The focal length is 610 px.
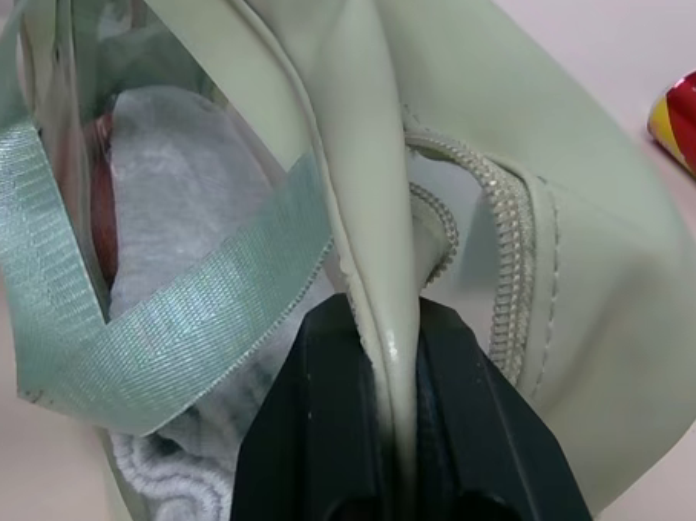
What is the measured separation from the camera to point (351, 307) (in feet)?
0.252

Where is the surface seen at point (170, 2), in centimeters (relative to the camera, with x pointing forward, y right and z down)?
(12.4, -3.7, -5.4)

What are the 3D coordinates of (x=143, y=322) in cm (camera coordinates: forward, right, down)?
(11.4, -3.9, 1.2)

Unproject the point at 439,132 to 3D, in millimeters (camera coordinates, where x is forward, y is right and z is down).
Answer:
(110, 16, -23)

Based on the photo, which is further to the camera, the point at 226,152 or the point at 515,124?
the point at 226,152

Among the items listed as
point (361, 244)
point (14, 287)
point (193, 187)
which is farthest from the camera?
point (193, 187)

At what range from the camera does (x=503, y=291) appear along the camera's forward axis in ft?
0.291

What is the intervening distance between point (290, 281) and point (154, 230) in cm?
8.1

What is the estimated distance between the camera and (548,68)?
4.58 inches

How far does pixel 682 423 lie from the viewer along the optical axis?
10.5 centimetres

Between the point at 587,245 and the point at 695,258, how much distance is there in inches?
0.94

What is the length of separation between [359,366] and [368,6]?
0.062 meters

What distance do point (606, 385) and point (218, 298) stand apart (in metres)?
0.067

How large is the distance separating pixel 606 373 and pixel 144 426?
8.8 cm

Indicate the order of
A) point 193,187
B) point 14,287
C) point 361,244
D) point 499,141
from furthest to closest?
1. point 193,187
2. point 14,287
3. point 499,141
4. point 361,244

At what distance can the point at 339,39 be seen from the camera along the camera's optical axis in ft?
0.318

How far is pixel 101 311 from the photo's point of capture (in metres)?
0.134

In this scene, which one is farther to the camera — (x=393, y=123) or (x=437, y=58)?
(x=437, y=58)

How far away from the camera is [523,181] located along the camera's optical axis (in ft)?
0.312

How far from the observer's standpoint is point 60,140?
0.169 metres

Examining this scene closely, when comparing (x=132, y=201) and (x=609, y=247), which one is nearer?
(x=609, y=247)

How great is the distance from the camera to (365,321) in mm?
74

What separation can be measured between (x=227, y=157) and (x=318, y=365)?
133mm
